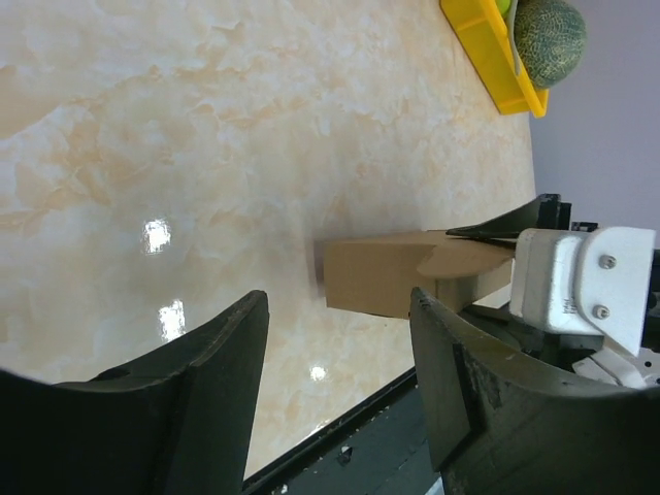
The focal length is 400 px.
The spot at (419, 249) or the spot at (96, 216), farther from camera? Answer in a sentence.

Of the spot at (419, 249) and the spot at (96, 216), the one farther from the camera is the spot at (419, 249).

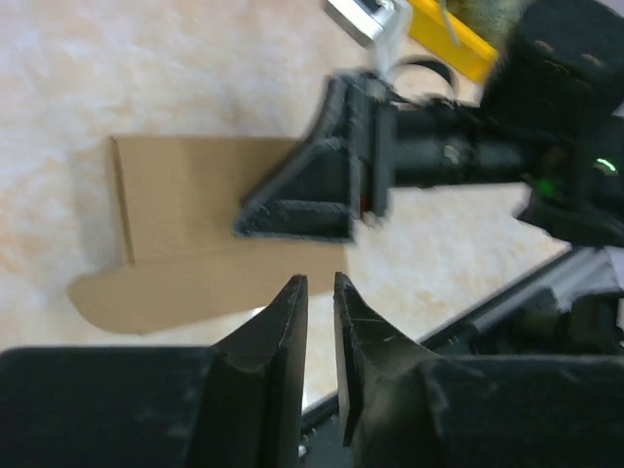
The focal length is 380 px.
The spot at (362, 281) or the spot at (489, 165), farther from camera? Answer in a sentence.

Of the spot at (362, 281) and the spot at (489, 165), the one farther from the camera is the spot at (362, 281).

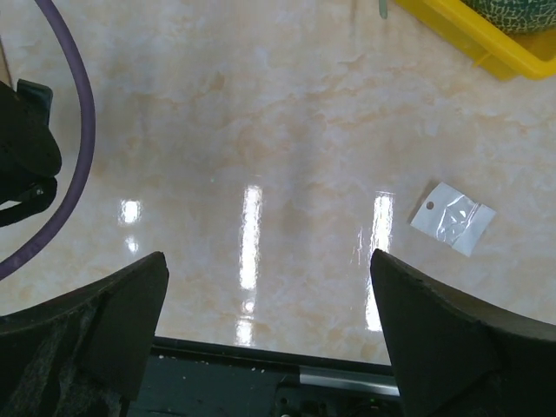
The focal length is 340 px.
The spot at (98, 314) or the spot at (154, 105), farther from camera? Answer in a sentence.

Of the spot at (98, 314) and the spot at (154, 105), the one farther from the camera is the spot at (154, 105).

